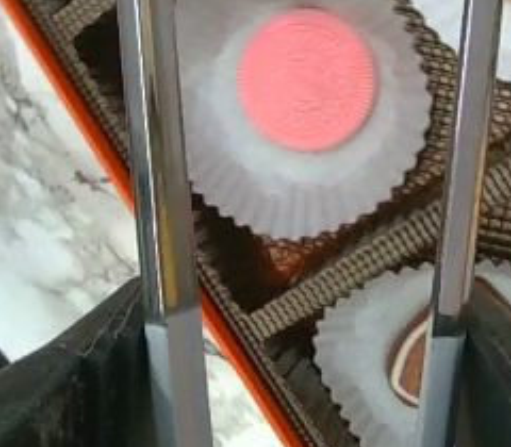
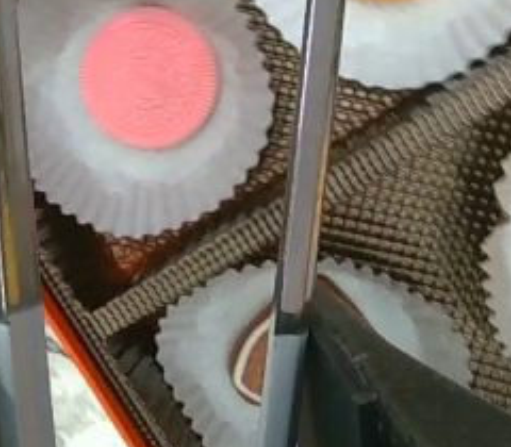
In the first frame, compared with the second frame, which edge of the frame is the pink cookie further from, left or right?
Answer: left
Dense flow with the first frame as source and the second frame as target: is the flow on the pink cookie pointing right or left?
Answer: left
